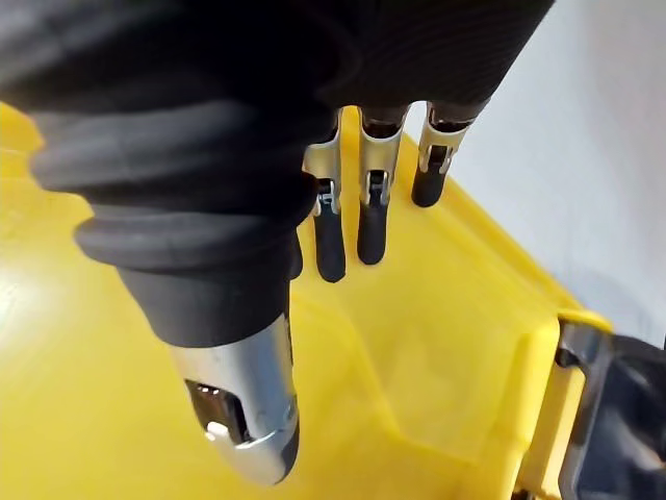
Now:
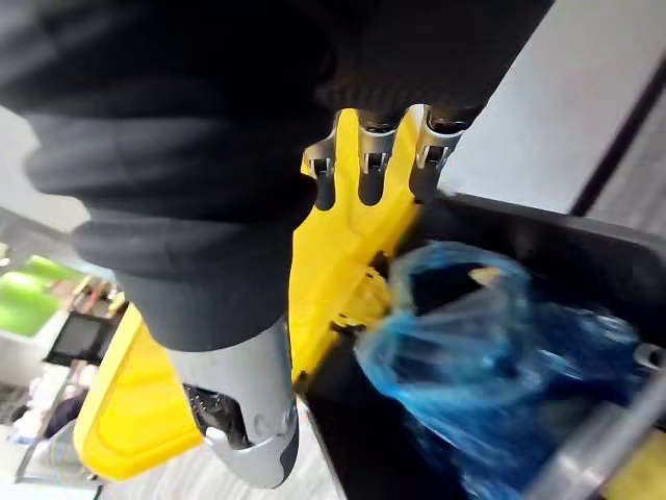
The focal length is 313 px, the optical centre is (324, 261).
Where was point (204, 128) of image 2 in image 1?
on the gripper
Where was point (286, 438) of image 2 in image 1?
on the gripper
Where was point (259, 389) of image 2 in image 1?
on the gripper
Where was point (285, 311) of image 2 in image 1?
on the gripper
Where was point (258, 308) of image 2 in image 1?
on the gripper
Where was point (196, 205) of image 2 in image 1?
on the gripper
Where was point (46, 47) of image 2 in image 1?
on the gripper
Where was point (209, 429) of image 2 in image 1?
on the gripper
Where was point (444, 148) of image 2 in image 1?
on the gripper
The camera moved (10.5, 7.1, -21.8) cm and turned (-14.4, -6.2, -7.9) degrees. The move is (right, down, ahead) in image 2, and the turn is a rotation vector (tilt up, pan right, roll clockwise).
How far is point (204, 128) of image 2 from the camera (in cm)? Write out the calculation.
Match in image 1: it moves with the camera, so can't triangulate
Depth by eye ≈ 4.2 cm
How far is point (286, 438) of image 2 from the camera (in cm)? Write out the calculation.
Match in image 1: it moves with the camera, so can't triangulate
Depth by eye ≈ 7.3 cm
